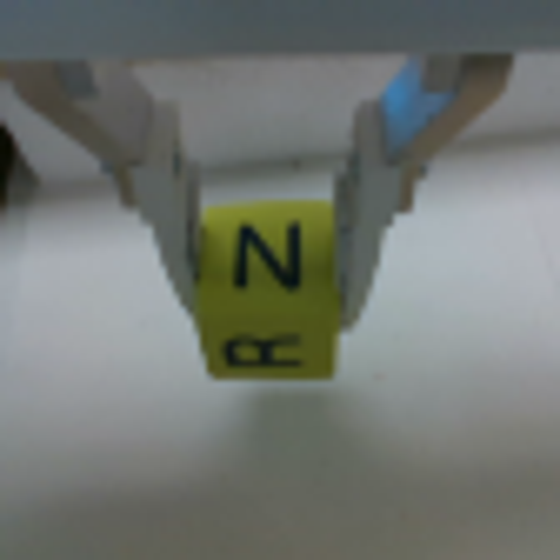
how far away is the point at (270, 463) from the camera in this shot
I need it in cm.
That's 22.3 cm.
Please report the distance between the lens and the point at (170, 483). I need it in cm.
That's 22.2 cm.
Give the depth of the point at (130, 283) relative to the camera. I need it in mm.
Somewhere near 264 mm.
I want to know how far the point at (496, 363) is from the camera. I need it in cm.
That's 23.5 cm.
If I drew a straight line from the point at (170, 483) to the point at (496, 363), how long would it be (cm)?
It comes to 11.4 cm.
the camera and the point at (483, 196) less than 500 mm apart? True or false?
true
